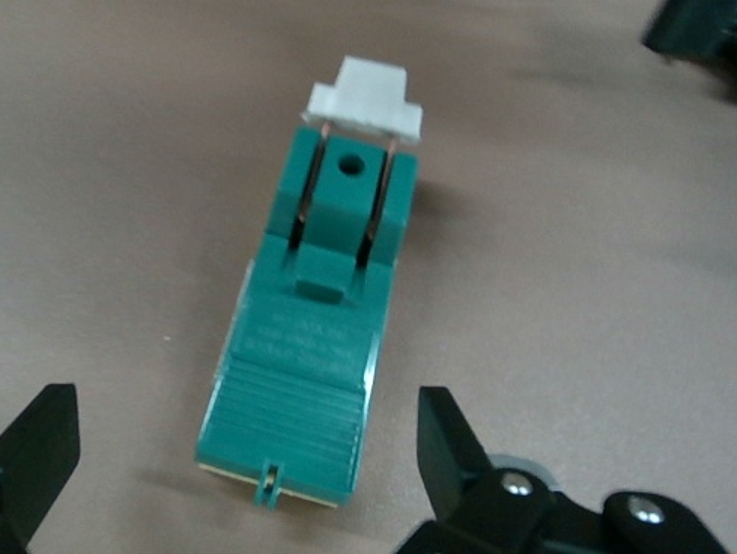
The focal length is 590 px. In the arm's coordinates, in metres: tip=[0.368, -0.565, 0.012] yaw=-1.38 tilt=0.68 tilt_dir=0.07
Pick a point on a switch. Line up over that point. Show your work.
Switch: pixel (318, 336)
Spot straight below the gripper: (247, 419)
Error right in the picture ≈ 0.019 m
Error up in the picture ≈ 0.022 m
Picture right, in the arm's axes = (cos(yaw), sin(yaw)) = (cos(-1.38), sin(-1.38)) = (0.190, -0.982)
Picture up, in the arm's axes = (-sin(yaw), cos(yaw)) = (0.982, 0.190)
Move = error right × picture right + error up × picture up = 0.019 × (0.190, -0.982) + 0.022 × (0.982, 0.190) = (0.025, -0.014) m
Goal = tip + move = (0.368, -0.565) + (0.025, -0.014) = (0.393, -0.579) m
Length of the move = √(0.025² + (-0.014)²) = 0.029 m
Lined up before the move (within 0.02 m)? 0.029 ≥ 0.02, so no
